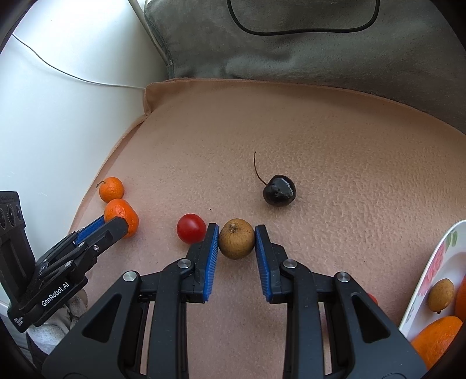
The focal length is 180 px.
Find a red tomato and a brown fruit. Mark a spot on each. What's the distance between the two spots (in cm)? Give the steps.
Red tomato: pixel (191, 228), depth ≈ 13.8 cm
Brown fruit: pixel (236, 238), depth ≈ 10.7 cm
Gap in the image plane ≈ 3.6 cm
Depth gap = 13.8 − 10.7 = 3.1 cm
Straight-line distance = √(gap in the image plane² + depth gap²) = √(3.6² + 3.1²) = 4.8 cm
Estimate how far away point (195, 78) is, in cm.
25.5
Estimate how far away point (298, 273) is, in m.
0.071
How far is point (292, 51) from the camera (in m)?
0.160
